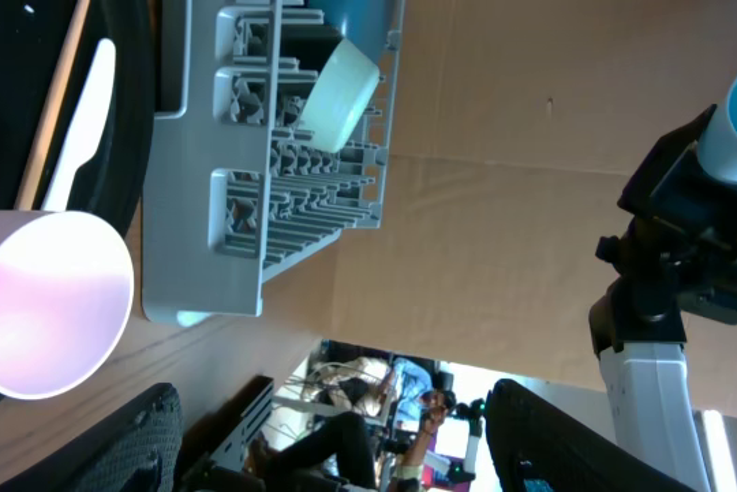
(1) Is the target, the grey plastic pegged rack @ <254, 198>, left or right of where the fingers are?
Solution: left
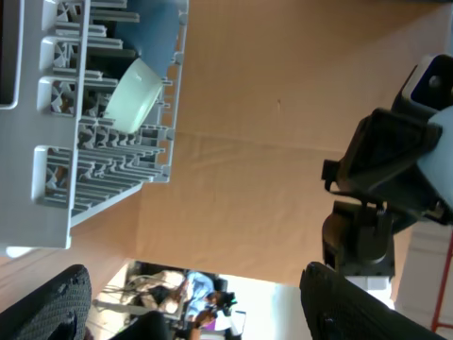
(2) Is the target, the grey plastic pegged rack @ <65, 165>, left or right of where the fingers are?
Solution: left
